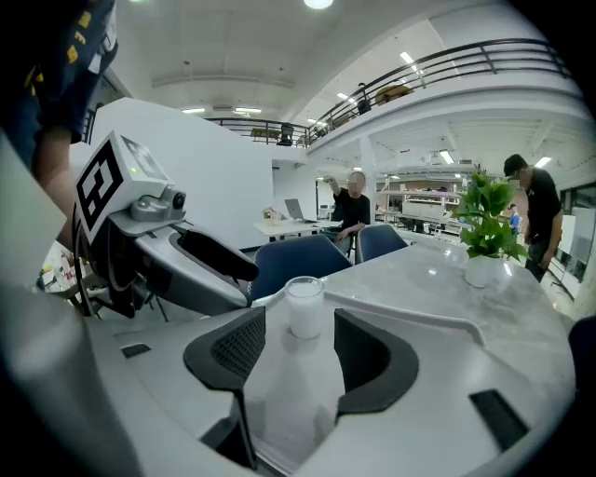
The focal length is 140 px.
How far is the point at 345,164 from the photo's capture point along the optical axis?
224.55 inches

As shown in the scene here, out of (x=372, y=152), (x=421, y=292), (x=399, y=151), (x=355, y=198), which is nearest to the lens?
(x=421, y=292)

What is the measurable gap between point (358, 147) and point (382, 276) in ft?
14.137

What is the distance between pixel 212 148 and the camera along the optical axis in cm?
208.1

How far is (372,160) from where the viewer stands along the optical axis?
8.124ft

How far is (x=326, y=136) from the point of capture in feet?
11.098

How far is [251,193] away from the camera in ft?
8.866

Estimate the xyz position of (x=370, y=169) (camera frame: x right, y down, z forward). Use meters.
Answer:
(1.483, -1.447, 2.533)

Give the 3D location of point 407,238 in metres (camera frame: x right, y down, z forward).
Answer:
(2.107, -0.030, 2.316)

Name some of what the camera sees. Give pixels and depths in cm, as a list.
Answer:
- cup (304, 303): 17.4 cm

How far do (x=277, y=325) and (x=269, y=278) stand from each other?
20.2 cm

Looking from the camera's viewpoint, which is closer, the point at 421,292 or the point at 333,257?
the point at 421,292

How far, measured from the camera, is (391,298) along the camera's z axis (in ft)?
0.903

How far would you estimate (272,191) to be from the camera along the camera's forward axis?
9.584 ft

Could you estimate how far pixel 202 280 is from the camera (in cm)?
9.9

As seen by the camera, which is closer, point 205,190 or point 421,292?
point 421,292

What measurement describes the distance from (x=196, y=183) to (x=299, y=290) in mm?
2840

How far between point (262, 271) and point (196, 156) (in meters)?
2.777
